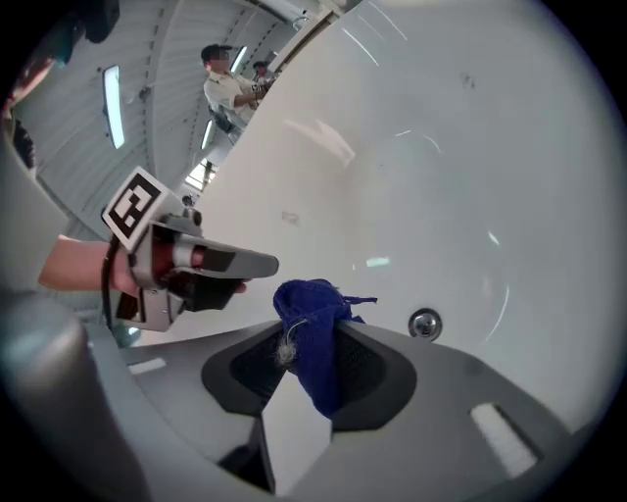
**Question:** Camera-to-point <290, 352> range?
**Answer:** Around 8.5 centimeters.

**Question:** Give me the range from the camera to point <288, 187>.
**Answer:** Around 46.9 centimeters.

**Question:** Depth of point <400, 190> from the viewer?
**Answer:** Around 39.7 centimeters.

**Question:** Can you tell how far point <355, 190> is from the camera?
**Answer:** Around 57.6 centimeters.

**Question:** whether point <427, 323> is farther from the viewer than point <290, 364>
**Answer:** Yes.

